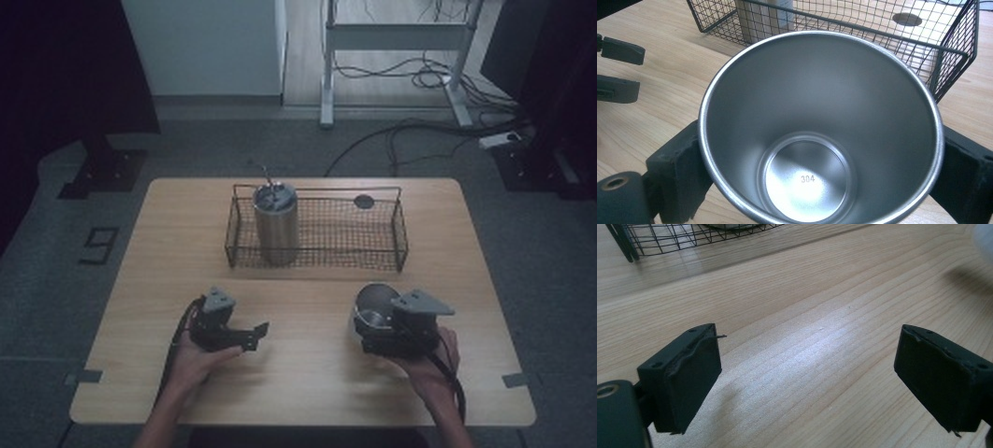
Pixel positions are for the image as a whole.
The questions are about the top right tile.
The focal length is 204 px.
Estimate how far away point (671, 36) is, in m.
0.362
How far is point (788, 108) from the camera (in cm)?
10.6
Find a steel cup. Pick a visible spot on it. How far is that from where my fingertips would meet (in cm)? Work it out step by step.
Where the fingertips would meet: pixel (810, 123), depth ≈ 11.2 cm
Steel cup: pixel (816, 126), depth ≈ 11.6 cm
Forward = object depth − fingertip depth = 11.6 − 11.2 = 0.4 cm
Right of the fingertips ≈ 0.4 cm
Down from the fingertips ≈ 0.2 cm
Distance = √(forward² + right² + down²) = √(0.4² + 0.4² + 0.2²) = 0.6 cm
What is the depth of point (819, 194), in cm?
10.0
